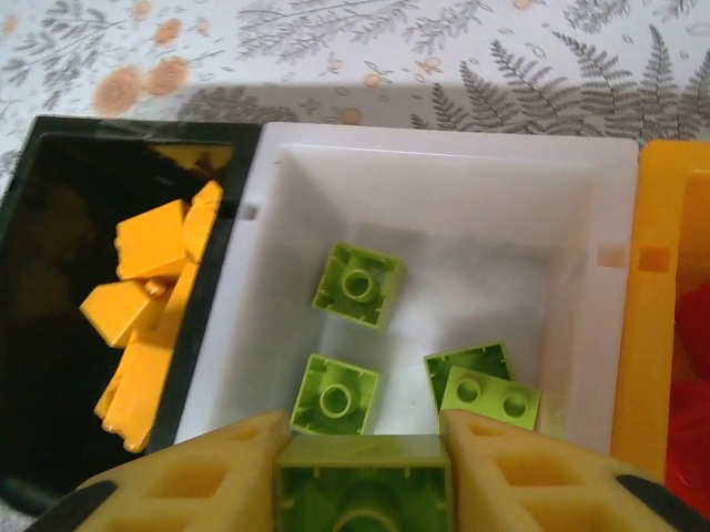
At which pixel can you see the white bin, and how far away, in m?
(444, 166), 0.139 metres
Locate the black bin and estimate the distance from the camera (m).
(133, 128), 0.176 metres
Find a green brick. Give the pixel, then the depth in m.
(363, 488), 0.077 metres
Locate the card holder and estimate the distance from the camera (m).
I'd need a view that shows the card holder, and this one doesn't.
